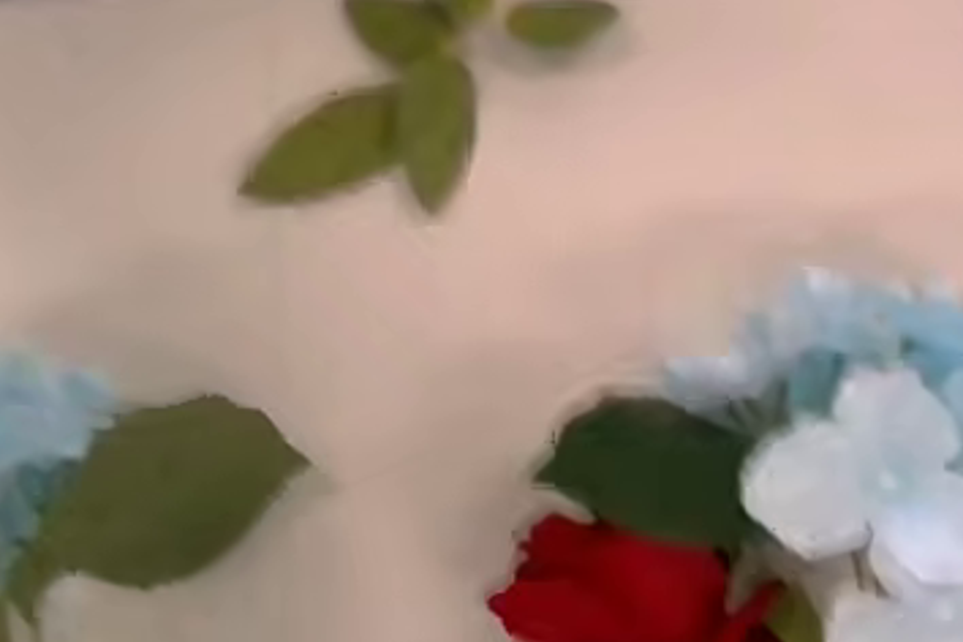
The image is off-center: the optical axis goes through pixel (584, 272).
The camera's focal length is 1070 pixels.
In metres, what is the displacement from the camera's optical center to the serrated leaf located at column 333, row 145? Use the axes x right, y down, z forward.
(-0.101, -0.051, 0.429)

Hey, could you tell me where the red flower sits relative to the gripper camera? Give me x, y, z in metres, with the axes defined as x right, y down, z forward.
(0.006, 0.100, 0.310)

